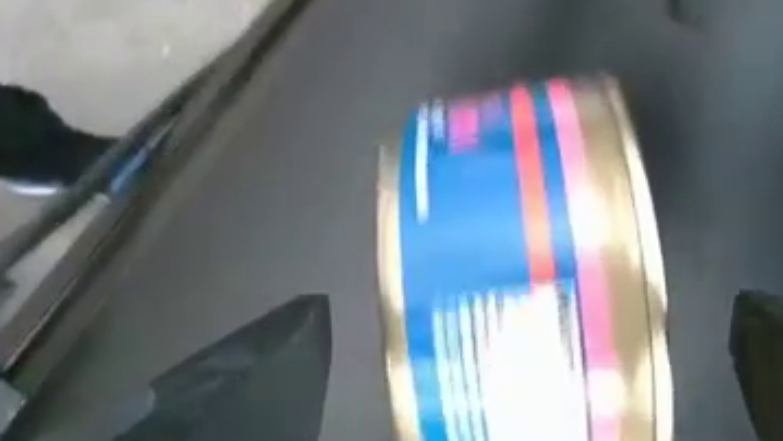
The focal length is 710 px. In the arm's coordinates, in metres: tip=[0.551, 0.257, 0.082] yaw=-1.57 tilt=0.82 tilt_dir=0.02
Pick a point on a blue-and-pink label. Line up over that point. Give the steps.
Blue-and-pink label: at (526, 332)
Going straight down, the gripper lands at: (538, 323)
Gap right in the picture: about -0.002 m
Gap up in the picture: about -0.001 m
Picture right, in the arm's axes = (cos(yaw), sin(yaw)) = (cos(-1.57), sin(-1.57)) = (0.001, -1.000)
Picture up, in the arm's axes = (-sin(yaw), cos(yaw)) = (1.000, 0.001)
Move = gap right * picture right + gap up * picture up = -0.002 * (0.001, -1.000) + (-0.001) * (1.000, 0.001) = (-0.001, 0.002) m
Target = tip + move = (0.551, 0.257) + (-0.001, 0.002) = (0.550, 0.259) m
Distance to move = sqrt((-0.001)^2 + 0.002^2) = 0.002 m
Lined up already (within 0.02 m)? 0.002 < 0.02, so yes
